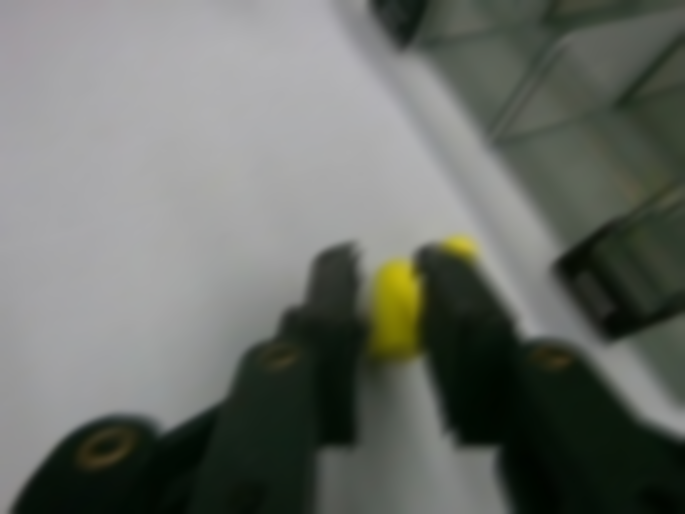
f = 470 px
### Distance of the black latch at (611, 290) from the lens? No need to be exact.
It's 5in away.

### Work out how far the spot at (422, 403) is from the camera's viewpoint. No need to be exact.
Its depth is about 4in.

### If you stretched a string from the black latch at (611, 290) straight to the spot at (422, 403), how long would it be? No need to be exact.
Just about 2in.

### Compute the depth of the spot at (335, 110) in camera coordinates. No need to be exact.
Somewhere near 6in.

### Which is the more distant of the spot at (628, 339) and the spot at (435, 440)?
The spot at (628, 339) is further.

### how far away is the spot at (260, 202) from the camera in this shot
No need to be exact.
Around 5in.

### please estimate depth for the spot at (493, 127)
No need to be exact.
It's about 6in away.

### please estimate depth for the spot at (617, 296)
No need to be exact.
It's about 5in away.

